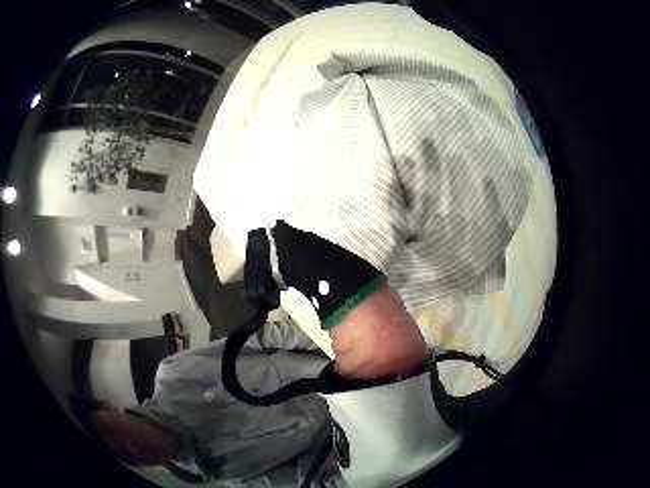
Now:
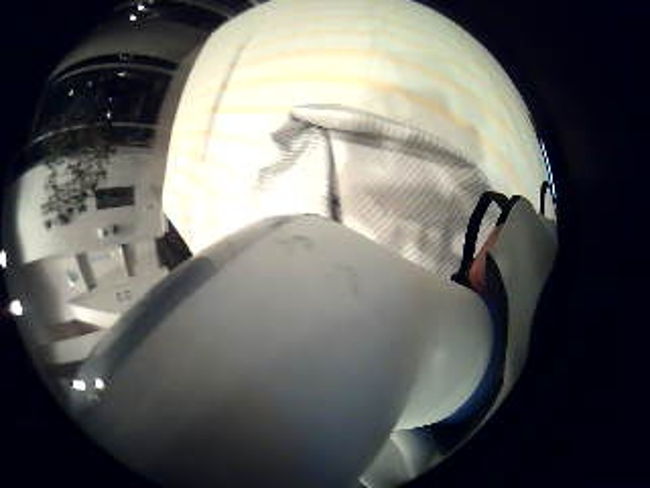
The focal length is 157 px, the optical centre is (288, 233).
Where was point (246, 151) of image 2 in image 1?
[290, 104]
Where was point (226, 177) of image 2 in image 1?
[266, 130]
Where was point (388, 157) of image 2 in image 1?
[414, 85]
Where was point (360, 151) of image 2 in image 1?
[390, 83]
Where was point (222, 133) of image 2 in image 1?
[268, 98]
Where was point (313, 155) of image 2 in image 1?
[351, 89]
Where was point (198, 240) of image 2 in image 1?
[221, 200]
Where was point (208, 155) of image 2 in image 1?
[251, 119]
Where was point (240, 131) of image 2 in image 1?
[286, 93]
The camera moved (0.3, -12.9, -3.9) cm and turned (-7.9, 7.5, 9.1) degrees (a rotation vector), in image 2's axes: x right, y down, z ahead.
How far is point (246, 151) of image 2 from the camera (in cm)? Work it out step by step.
Same point in image 1: (290, 104)
Lens distortion: too large to triangulate
Depth ≈ 24.2 cm
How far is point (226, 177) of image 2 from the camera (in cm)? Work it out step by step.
Same point in image 1: (266, 130)
Lens distortion: too large to triangulate
Depth ≈ 28.4 cm
